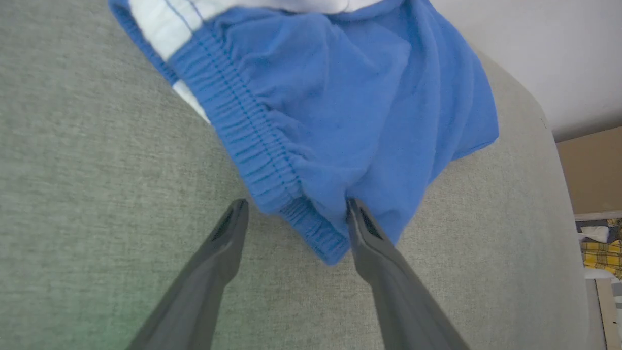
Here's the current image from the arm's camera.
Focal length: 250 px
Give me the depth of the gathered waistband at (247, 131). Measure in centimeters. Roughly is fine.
Its depth is about 9 centimeters.
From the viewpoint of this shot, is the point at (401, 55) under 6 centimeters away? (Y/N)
N
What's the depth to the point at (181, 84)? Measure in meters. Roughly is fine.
Close to 0.10 meters.
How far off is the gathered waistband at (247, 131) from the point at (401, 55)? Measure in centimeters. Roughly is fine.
Roughly 11 centimeters in a straight line.
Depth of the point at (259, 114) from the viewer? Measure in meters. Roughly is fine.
Roughly 0.09 meters from the viewpoint.
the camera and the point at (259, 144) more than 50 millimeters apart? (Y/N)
Y
